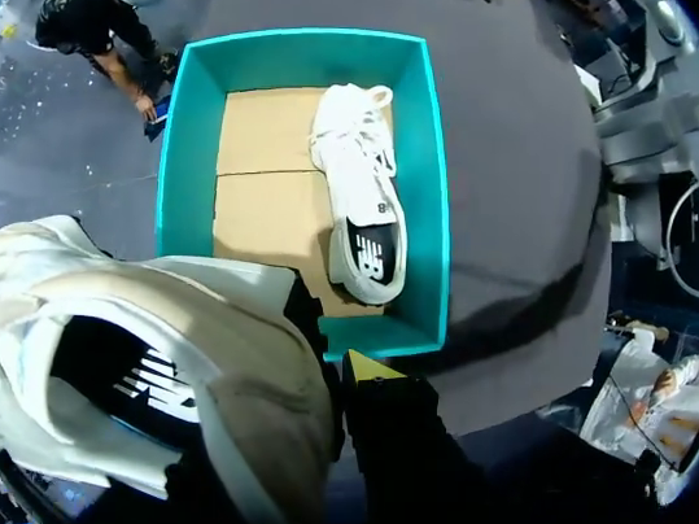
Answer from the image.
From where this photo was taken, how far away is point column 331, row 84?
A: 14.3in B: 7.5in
A
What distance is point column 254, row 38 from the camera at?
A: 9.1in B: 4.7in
A
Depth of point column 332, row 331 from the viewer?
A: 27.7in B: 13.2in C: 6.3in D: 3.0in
B
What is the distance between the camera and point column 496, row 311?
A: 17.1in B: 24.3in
A
